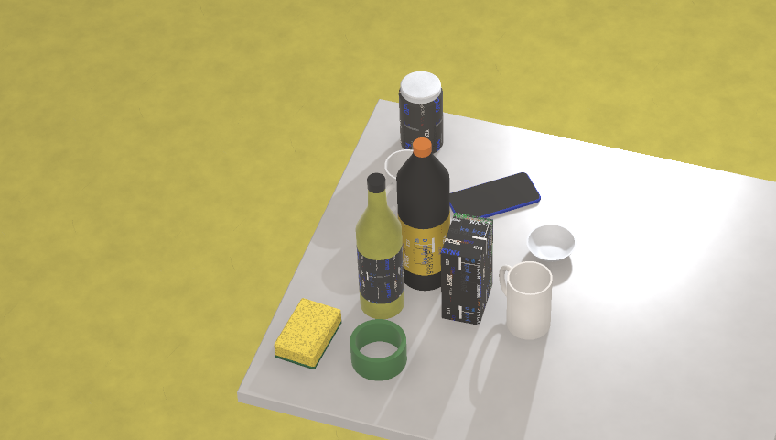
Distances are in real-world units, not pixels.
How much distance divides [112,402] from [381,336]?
1.175 m

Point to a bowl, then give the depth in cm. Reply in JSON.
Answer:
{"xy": [551, 242], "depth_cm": 363.6}

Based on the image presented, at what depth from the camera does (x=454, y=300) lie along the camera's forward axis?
11.435 feet

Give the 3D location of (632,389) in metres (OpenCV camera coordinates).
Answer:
(0.402, 0.277, 3.413)

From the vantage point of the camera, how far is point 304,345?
3.454 meters

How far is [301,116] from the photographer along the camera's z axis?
5.081 meters

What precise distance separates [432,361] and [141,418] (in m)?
1.177

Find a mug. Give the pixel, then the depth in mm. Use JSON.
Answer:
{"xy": [527, 299], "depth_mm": 3417}

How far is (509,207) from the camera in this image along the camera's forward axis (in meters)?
3.691

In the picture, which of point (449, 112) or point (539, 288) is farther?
point (449, 112)

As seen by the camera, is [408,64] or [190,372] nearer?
[190,372]

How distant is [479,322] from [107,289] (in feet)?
4.729

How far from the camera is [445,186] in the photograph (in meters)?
3.416

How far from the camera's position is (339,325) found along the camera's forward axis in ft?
11.558

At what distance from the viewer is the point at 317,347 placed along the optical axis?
3.450m

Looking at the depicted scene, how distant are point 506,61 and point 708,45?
1.676 ft

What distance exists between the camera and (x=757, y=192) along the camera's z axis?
3.710m

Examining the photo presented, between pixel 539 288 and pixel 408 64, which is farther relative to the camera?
pixel 408 64

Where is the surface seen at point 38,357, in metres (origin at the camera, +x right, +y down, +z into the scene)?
(-0.770, 0.302, 4.584)
